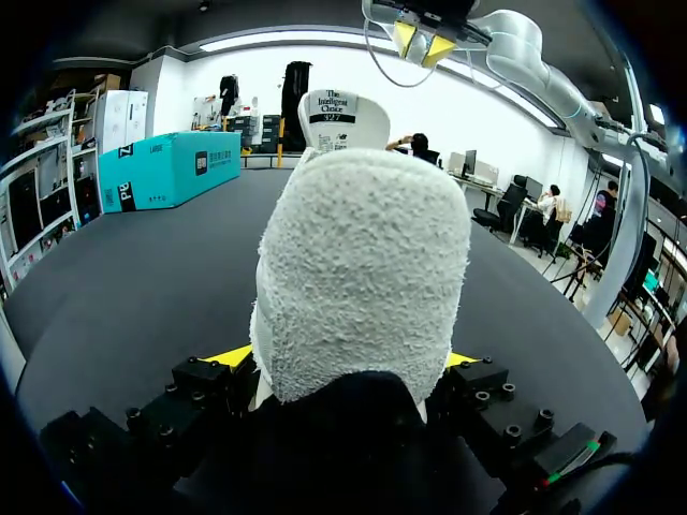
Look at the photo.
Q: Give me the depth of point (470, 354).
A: 5.6 inches
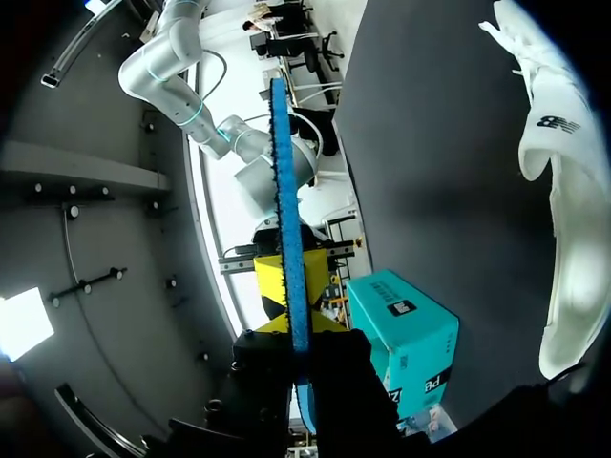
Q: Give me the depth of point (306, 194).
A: 120.8 inches
